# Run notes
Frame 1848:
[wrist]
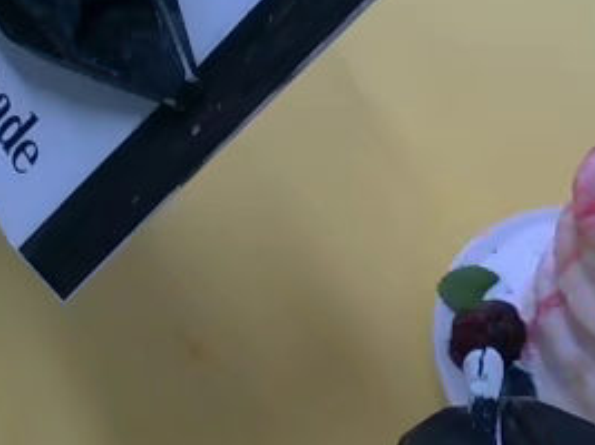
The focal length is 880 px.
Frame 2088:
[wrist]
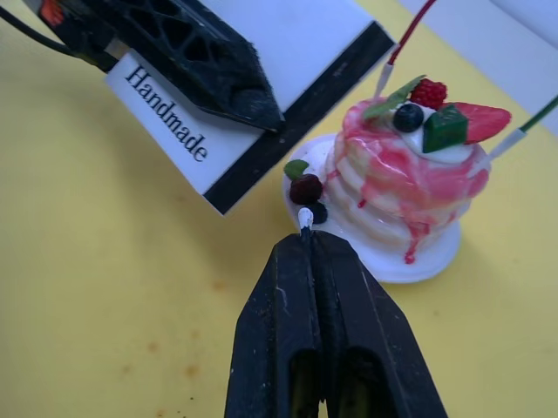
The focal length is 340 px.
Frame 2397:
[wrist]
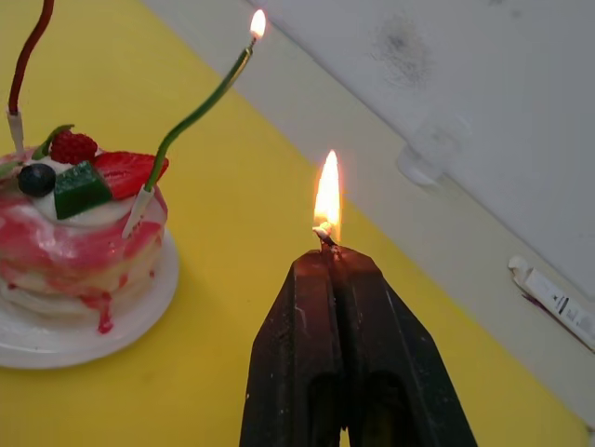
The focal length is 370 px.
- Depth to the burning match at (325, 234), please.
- 104 millimeters
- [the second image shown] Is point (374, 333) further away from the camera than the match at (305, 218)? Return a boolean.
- false
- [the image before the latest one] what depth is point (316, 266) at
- 79 millimeters
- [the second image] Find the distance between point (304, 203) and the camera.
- 209 millimeters
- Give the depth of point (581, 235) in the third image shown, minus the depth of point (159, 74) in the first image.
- 480 millimeters
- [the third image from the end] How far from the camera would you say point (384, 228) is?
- 277 millimeters
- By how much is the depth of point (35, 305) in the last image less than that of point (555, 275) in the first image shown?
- 43 millimeters
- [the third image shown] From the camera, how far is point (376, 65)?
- 708 millimeters
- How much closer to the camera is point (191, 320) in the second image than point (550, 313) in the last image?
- 347 millimeters
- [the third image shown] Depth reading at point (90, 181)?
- 152 millimeters
